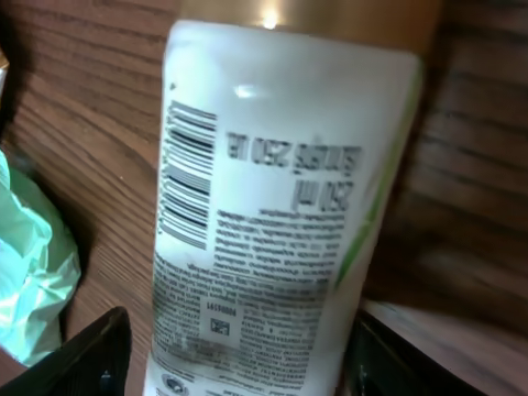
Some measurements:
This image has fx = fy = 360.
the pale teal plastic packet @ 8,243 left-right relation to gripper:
Left
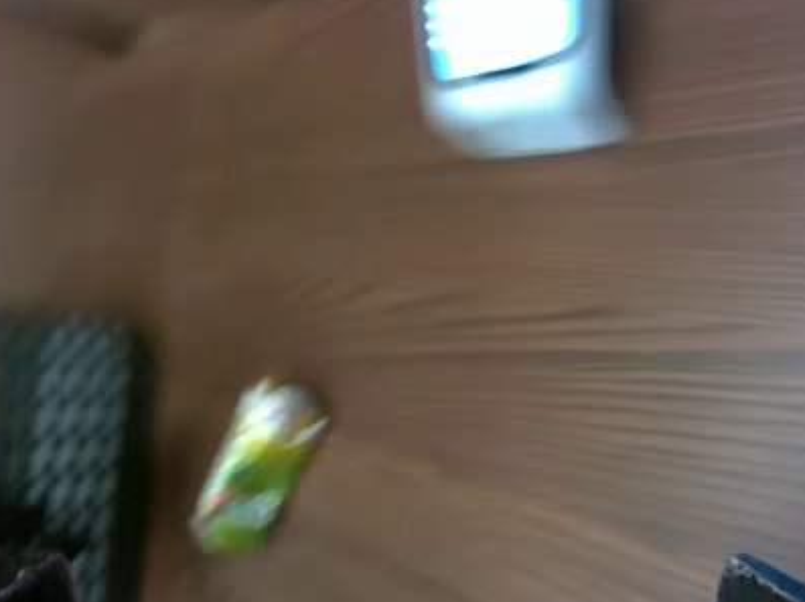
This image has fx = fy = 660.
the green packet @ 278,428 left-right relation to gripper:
Left
